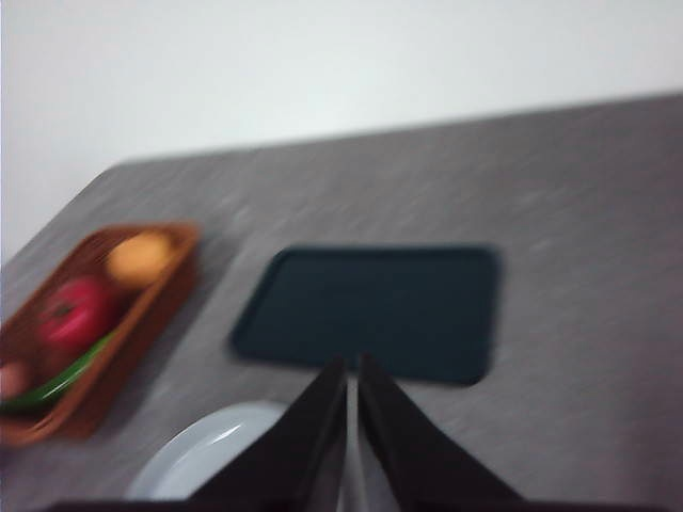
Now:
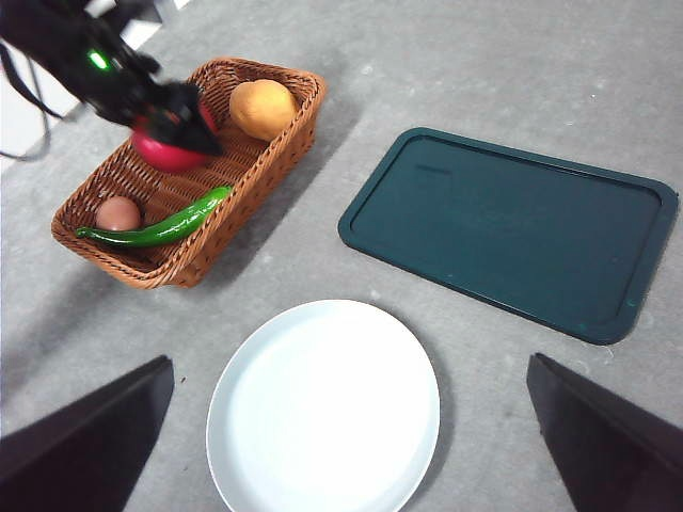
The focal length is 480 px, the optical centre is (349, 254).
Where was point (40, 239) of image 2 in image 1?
out of view
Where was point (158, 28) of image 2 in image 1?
[51, 220]
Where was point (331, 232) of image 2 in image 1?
[222, 351]
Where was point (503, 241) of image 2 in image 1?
[372, 319]
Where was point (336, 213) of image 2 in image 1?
[225, 334]
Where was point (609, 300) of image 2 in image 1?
[463, 344]
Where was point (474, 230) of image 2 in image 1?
[347, 317]
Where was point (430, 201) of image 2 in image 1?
[307, 302]
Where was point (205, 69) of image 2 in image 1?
[92, 238]
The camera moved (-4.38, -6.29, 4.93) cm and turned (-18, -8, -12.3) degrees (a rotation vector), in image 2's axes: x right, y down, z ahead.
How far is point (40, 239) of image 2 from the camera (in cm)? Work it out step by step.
In image 1: out of view, so can't triangulate
Depth by eye ~ 59.1 cm
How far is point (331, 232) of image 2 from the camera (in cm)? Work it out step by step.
In image 1: (222, 351)
Lens distortion: small
With the camera's turn undone = (222, 351) rotated by (18, 8, 12.3) degrees = (291, 178)
Disparity in y = 178 - 232 = -54 px
Pixels from centre = 178 - 254 = -76 px
Depth = (focal length * move down - pixels from centre * move ahead) / disparity = (480 * (-6.29) - (-76) * 4.93) / (-54) = (-3019.2 - (-374.68)) / (-54) = -2644.52 / (-54) = 49.0 cm
